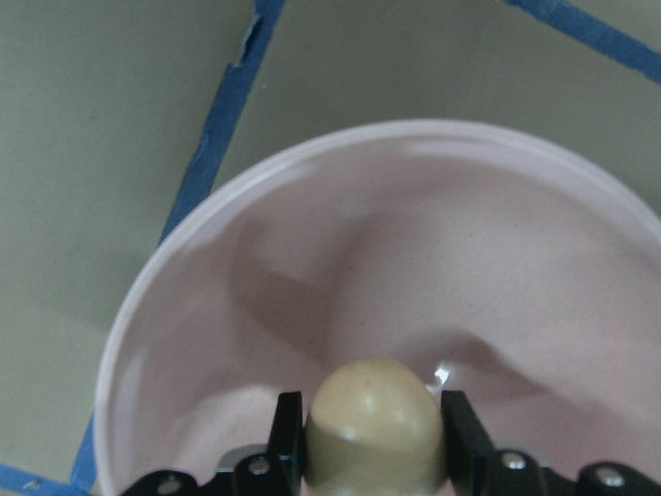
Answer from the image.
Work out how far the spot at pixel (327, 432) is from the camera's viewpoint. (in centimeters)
About 14.1 cm.
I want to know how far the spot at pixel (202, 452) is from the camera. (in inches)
About 7.1 in.
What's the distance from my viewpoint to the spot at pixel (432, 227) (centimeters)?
About 17.6 cm.
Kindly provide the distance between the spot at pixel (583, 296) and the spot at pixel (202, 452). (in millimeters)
About 157 mm.
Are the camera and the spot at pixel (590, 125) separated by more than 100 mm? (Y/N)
Y.
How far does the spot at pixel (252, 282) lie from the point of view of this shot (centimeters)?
About 17.4 cm.
